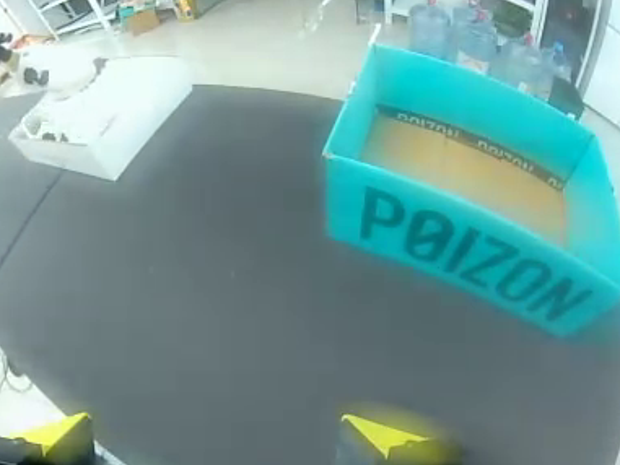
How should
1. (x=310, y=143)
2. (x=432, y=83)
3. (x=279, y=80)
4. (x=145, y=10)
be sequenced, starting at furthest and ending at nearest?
(x=145, y=10), (x=279, y=80), (x=310, y=143), (x=432, y=83)

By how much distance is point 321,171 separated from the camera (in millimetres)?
550

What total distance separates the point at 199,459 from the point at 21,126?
84.8 cm

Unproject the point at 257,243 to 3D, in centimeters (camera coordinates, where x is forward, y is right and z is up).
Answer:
(48.5, -7.4, -1.5)

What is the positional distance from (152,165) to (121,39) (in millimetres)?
3346

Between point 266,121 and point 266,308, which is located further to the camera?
point 266,121

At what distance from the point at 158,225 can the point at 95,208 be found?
0.517ft

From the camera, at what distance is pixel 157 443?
33.9 centimetres

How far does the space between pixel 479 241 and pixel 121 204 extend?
1.822 ft

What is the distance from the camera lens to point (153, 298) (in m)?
0.445

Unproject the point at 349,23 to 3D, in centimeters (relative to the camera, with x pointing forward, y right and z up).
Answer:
(248.1, 43.6, 173.8)

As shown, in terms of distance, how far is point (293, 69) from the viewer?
2.125 meters

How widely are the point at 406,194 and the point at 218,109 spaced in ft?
1.516

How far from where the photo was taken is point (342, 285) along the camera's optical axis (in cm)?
44.8

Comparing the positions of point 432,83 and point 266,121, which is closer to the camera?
point 432,83

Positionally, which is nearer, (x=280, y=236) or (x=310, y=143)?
(x=280, y=236)

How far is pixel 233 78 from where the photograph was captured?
2.115 m

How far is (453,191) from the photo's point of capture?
1.695 ft

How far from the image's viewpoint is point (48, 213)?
1.819 ft

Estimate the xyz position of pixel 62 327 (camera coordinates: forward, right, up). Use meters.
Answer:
(0.423, -0.385, -0.140)

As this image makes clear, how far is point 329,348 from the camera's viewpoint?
404 millimetres

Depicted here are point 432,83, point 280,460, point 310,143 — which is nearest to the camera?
point 280,460

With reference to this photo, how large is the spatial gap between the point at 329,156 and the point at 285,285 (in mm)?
184
